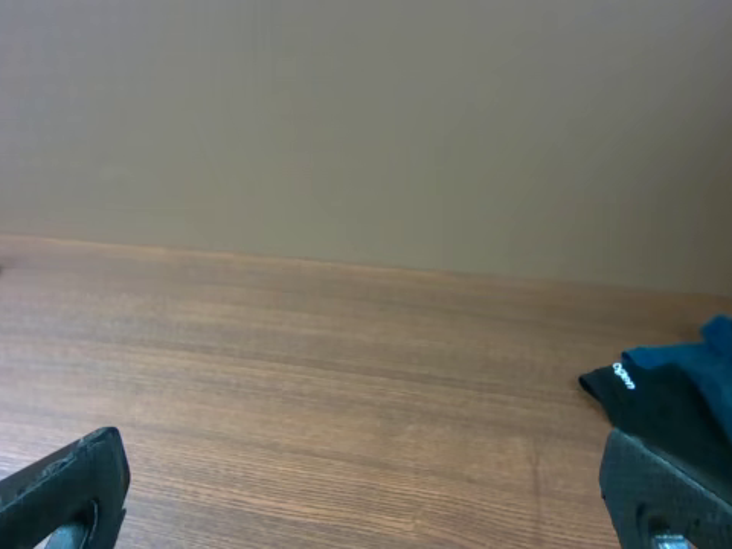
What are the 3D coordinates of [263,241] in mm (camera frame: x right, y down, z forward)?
(-134, -43, 651)

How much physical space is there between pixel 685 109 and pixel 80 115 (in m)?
0.691

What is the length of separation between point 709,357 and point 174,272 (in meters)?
0.574

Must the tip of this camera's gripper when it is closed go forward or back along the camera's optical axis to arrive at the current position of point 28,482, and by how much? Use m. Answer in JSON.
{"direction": "back", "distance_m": 0.025}

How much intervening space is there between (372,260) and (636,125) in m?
0.334

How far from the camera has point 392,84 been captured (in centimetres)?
53.5

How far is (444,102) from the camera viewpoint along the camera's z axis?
535 millimetres

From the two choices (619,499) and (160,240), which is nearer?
(619,499)

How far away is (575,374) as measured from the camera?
0.442m

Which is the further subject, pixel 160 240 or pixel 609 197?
pixel 160 240

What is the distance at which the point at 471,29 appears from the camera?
500 millimetres

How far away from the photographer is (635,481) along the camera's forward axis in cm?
8.3

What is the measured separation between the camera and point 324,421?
0.380m

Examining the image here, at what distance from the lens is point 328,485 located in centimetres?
32.6

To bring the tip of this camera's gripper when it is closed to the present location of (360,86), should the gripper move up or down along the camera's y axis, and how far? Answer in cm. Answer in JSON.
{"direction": "up", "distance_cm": 24.1}

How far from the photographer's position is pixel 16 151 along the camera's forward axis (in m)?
0.643

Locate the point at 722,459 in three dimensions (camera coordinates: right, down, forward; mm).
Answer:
(249, 130, 338)

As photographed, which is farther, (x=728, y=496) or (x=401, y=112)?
(x=401, y=112)

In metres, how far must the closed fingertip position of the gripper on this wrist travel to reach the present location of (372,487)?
0.253

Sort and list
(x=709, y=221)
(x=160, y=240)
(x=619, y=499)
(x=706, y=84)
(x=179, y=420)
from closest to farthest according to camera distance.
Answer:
(x=619, y=499) → (x=179, y=420) → (x=706, y=84) → (x=709, y=221) → (x=160, y=240)

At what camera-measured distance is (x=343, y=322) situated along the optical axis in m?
0.513

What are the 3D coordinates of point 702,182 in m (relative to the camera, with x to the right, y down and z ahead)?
(0.371, -0.102, 0.533)

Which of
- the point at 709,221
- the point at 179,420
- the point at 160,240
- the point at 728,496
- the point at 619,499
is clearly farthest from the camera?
the point at 160,240

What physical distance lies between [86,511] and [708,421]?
427mm

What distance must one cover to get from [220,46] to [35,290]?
0.344m

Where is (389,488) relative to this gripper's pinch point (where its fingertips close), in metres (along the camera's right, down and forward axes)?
(0.014, 0.106, 0.229)

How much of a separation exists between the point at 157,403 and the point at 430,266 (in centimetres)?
35.8
